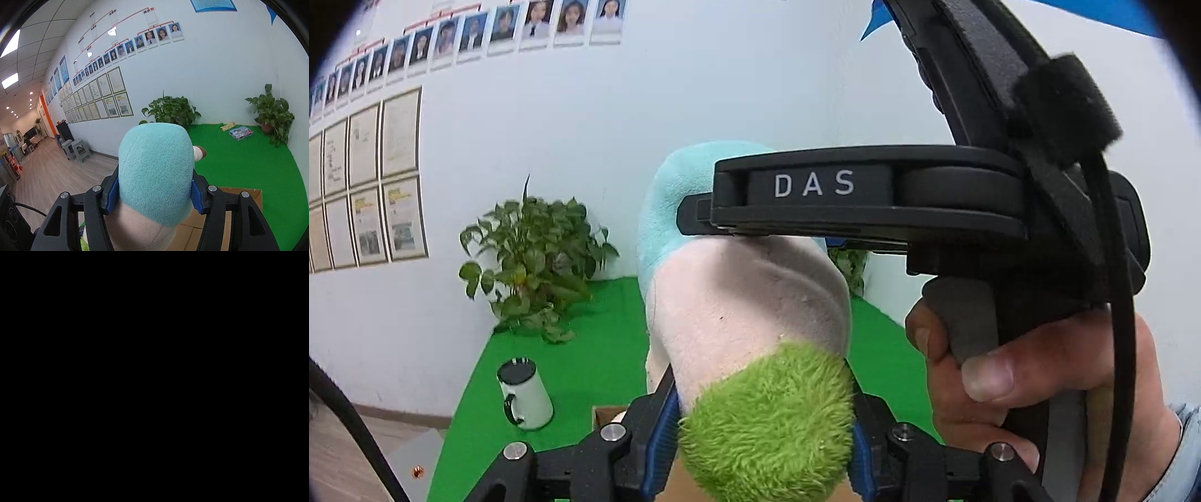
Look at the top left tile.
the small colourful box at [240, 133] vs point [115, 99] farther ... point [115, 99]
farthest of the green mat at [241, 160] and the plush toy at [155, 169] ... the green mat
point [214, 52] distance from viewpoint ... 0.795 m
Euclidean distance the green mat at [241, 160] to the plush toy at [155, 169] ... 0.875 m
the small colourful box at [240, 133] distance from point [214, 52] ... 0.785 m
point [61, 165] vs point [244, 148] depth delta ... 2.030 m
